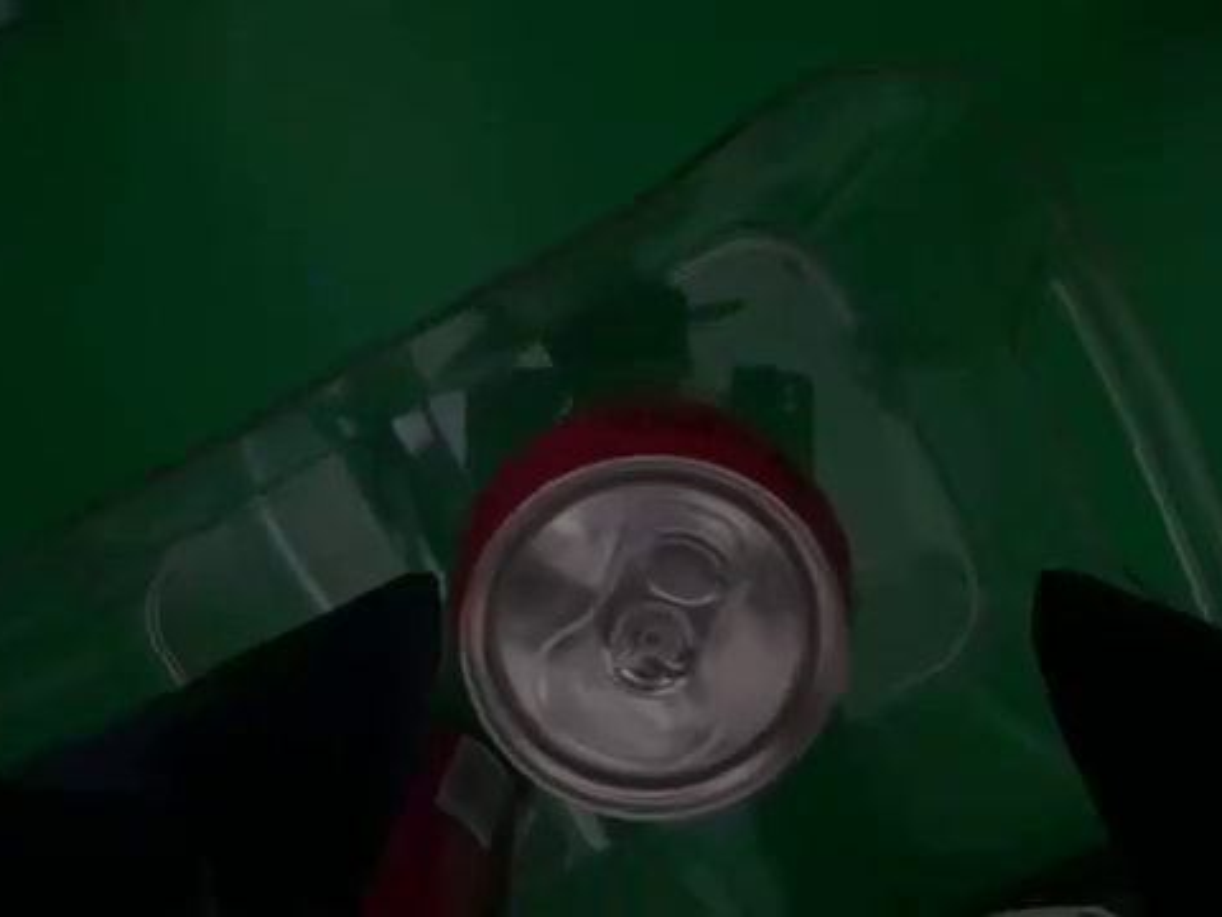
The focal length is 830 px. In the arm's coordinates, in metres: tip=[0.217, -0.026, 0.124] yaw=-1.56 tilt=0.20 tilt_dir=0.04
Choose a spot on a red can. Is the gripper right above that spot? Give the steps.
Red can: at (653, 632)
Spot straight below the gripper: (706, 554)
Error right in the picture: about -0.008 m
Error up in the picture: about -0.013 m
Picture right, in the arm's axes = (cos(yaw), sin(yaw)) = (cos(-1.56), sin(-1.56)) = (0.011, -1.000)
Picture up, in the arm's axes = (-sin(yaw), cos(yaw)) = (1.000, 0.011)
Move = error right * picture right + error up * picture up = -0.008 * (0.011, -1.000) + (-0.013) * (1.000, 0.011) = (-0.013, 0.008) m
Goal = tip + move = (0.217, -0.026) + (-0.013, 0.008) = (0.204, -0.018) m
Length of the move = sqrt((-0.013)^2 + 0.008^2) = 0.015 m
Lined up (within 0.02 m)? 0.015 < 0.02, so yes
